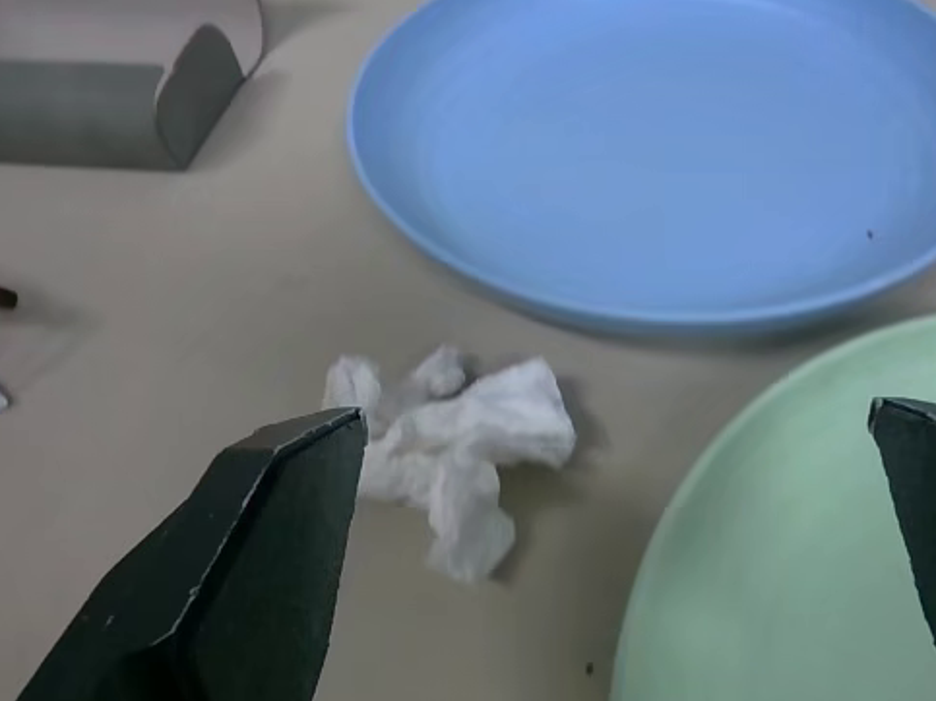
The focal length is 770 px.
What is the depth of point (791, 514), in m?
0.159
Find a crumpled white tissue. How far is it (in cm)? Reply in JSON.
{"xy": [448, 452], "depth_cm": 15.9}
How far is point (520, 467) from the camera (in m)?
0.173
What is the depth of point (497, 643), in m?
0.150
